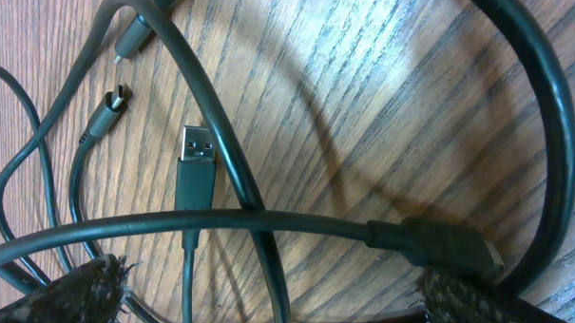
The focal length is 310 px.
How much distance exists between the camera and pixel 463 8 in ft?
0.246

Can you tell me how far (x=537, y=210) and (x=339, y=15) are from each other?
0.074 metres

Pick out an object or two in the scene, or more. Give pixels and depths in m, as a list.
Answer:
- USB plug [197, 148]: 0.115 m

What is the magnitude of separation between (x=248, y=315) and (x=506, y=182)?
11.8cm

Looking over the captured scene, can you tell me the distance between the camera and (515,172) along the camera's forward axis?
0.081 m

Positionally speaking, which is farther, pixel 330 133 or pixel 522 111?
pixel 330 133

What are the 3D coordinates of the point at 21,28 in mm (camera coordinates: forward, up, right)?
(155, 69, -138)

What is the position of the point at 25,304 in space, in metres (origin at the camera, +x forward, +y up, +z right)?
(0.060, -0.029, -0.053)

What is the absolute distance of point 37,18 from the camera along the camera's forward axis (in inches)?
5.78

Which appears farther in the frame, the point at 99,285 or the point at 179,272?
the point at 179,272

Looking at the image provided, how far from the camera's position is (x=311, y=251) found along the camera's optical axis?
0.383 ft

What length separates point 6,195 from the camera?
0.736 feet

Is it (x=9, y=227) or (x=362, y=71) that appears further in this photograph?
(x=9, y=227)

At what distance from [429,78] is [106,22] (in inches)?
4.81

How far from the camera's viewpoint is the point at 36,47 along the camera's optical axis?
154mm

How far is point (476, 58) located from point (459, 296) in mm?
62

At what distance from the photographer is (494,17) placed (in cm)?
7.1

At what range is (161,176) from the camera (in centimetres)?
14.2
